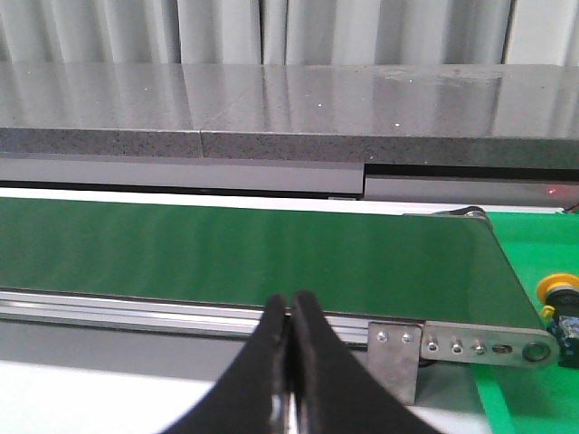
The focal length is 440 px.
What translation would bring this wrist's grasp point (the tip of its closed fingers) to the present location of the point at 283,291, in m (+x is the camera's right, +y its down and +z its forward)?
(-0.005, 0.029, 0.202)

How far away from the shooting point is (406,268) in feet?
1.124

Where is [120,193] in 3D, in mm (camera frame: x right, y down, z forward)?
(-242, -20, 653)

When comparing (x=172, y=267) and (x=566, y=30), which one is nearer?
(x=172, y=267)

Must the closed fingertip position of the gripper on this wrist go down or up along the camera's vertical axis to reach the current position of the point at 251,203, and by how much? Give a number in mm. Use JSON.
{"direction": "up", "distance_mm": 36}

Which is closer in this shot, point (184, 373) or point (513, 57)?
point (184, 373)

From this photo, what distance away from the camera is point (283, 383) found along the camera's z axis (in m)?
0.077

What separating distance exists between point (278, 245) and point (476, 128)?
1.152ft

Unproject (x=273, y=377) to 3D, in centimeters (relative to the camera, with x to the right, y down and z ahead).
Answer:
(-0.2, 2.9, 7.6)

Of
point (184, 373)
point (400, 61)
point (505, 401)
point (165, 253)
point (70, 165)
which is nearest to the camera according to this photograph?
point (505, 401)

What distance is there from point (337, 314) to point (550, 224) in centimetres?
32.4

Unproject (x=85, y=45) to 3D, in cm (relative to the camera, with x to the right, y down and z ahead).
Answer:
(-57.4, -45.9, 128.3)

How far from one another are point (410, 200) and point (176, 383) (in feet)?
1.329

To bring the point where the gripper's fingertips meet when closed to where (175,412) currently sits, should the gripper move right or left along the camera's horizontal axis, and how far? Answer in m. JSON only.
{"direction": "left", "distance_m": 0.080}

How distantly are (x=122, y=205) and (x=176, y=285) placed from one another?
6.33 inches

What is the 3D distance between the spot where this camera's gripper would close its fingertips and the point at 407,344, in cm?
19.9

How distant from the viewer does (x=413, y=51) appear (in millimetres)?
1157

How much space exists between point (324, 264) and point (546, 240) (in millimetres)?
296

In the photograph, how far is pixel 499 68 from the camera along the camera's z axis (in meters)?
1.022

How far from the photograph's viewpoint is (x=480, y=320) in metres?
0.286

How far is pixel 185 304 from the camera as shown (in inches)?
12.24

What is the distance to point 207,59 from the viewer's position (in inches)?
48.91

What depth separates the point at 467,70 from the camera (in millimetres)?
1014

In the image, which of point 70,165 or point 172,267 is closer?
point 172,267

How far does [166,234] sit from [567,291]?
13.55 inches

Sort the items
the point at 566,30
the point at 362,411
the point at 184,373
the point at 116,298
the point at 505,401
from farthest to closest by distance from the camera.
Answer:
the point at 566,30, the point at 184,373, the point at 116,298, the point at 505,401, the point at 362,411

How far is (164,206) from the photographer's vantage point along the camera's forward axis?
1.462ft
